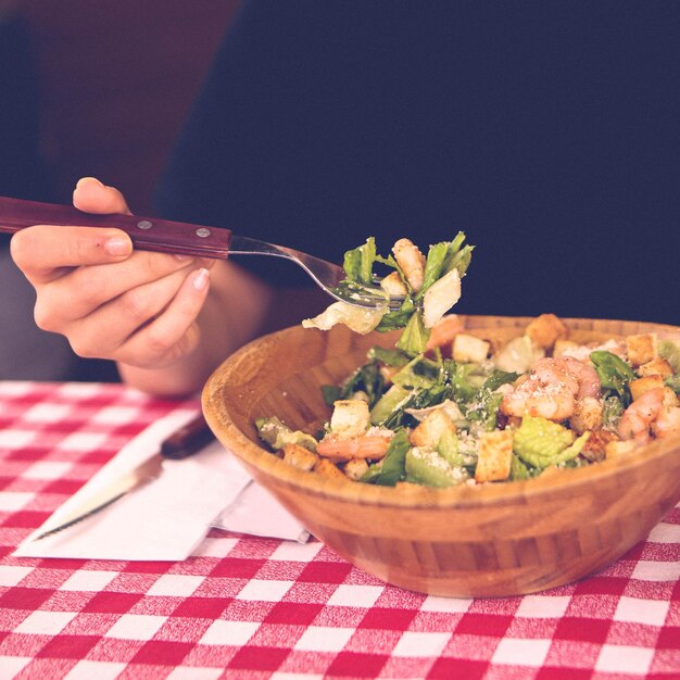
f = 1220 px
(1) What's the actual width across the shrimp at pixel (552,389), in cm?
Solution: 2.7cm
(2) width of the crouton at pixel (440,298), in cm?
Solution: 1.4cm
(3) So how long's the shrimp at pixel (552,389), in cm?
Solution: 4.3cm
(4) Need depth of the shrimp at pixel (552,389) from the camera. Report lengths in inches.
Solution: 20.1in
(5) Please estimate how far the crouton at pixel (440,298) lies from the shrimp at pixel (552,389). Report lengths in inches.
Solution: 2.9in
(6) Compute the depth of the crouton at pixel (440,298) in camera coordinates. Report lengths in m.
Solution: 0.554m
